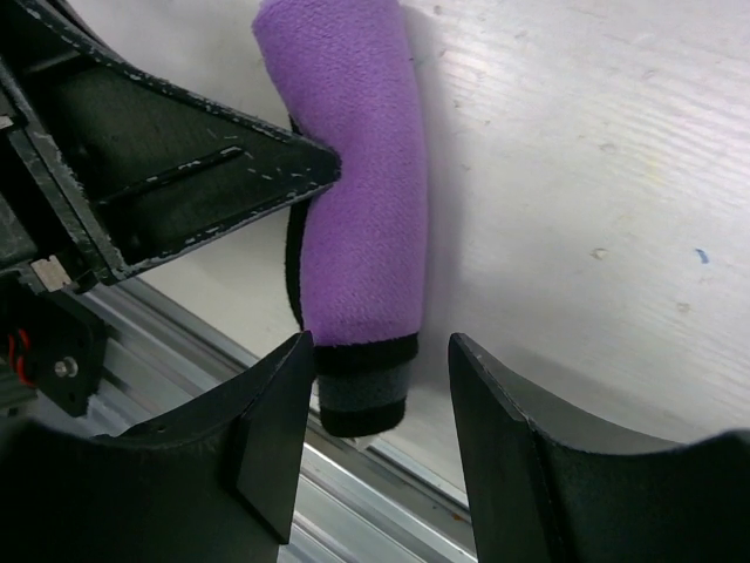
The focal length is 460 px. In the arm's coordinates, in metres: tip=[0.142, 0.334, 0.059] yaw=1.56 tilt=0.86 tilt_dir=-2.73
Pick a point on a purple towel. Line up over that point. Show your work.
Purple towel: pixel (336, 55)
Where the gripper would land: (398, 335)
Offset right in the image ≈ -0.016 m
Offset up in the image ≈ 0.093 m
Image right, in the arm's axes = (cos(yaw), sin(yaw)) = (cos(1.56), sin(1.56)) = (0.011, 1.000)
Image up, in the arm's axes = (-sin(yaw), cos(yaw)) = (-1.000, 0.011)
Move = offset right × image right + offset up × image up = -0.016 × (0.011, 1.000) + 0.093 × (-1.000, 0.011) = (-0.093, -0.015) m
Goal = tip + move = (0.142, 0.334) + (-0.093, -0.015) = (0.049, 0.319) m
Distance to move = √((-0.093)² + (-0.015)²) = 0.094 m
Already lined up (within 0.02 m)? 0.094 ≥ 0.02, so no
